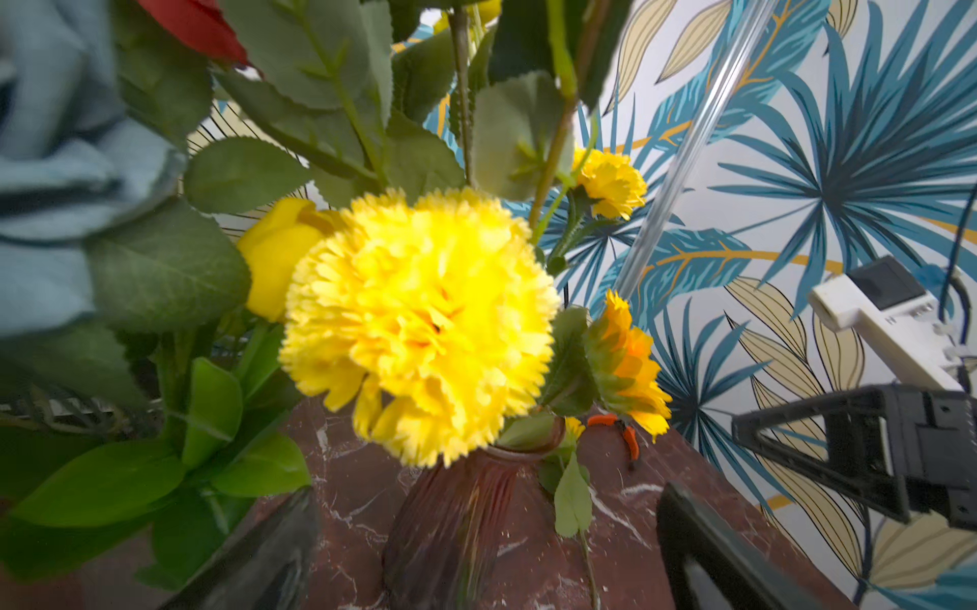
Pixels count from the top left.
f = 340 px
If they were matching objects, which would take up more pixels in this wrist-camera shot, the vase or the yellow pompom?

the yellow pompom

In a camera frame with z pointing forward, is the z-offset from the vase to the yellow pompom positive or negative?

negative

